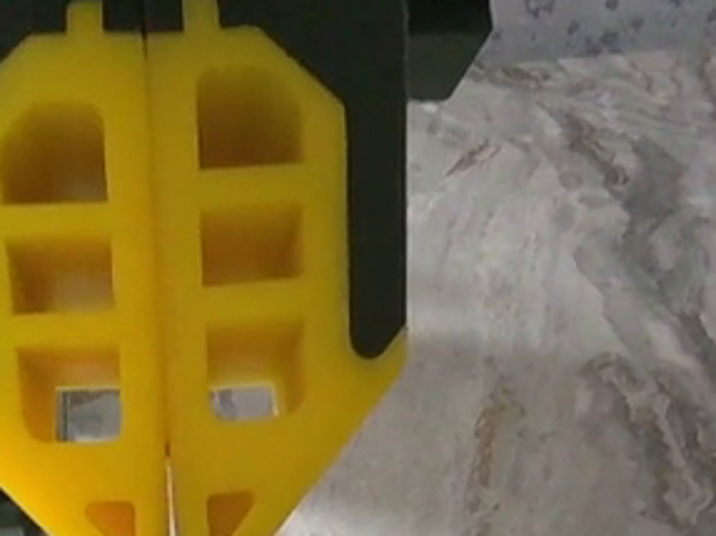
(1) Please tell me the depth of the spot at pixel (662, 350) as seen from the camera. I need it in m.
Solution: 0.523 m
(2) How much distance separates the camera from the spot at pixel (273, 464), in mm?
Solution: 99 mm
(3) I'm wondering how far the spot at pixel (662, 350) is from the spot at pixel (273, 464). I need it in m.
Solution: 0.455 m
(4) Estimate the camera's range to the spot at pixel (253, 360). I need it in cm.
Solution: 10.3 cm
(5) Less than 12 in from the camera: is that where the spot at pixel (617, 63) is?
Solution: No
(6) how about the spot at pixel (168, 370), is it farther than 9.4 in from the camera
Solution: No
